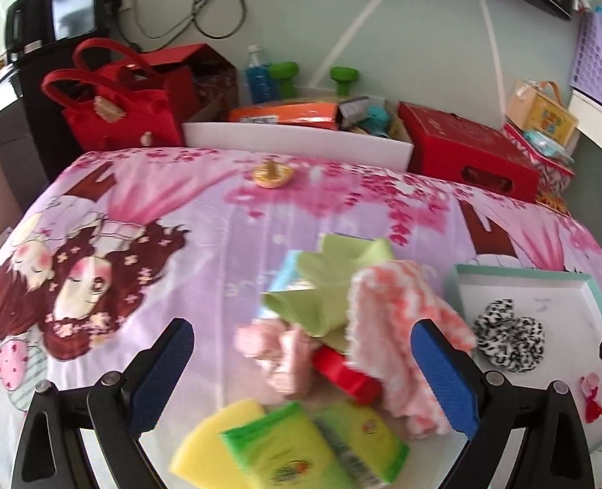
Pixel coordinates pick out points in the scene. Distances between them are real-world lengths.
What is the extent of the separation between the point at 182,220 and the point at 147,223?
0.047 meters

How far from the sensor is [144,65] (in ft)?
1.144

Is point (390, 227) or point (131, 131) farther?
point (131, 131)

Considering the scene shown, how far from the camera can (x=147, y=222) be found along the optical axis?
0.962ft

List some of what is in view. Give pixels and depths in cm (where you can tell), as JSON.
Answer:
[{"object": "red bag", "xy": [111, 105], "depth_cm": 36.6}, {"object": "pink-and-white striped fluffy cloth", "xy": [395, 331], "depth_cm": 15.3}, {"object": "green cloth", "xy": [328, 286]}, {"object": "white bin", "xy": [297, 140], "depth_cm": 43.4}]

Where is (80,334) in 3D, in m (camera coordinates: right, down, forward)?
(-0.208, 0.084, 0.184)

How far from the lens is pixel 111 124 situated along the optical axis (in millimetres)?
411

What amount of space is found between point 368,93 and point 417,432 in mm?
732

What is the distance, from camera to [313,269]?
211 mm

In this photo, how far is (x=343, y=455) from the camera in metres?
0.120

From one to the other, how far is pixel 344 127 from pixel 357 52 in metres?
0.330

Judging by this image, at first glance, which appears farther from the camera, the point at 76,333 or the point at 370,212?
the point at 370,212

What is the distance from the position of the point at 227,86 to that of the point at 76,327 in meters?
0.629

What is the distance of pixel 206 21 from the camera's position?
1.669 ft

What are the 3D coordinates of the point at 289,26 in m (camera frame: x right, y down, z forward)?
(-0.028, -0.551, 0.527)

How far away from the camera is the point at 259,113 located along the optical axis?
1.546 feet

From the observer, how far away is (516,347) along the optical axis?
177mm

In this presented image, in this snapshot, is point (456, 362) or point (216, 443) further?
point (216, 443)
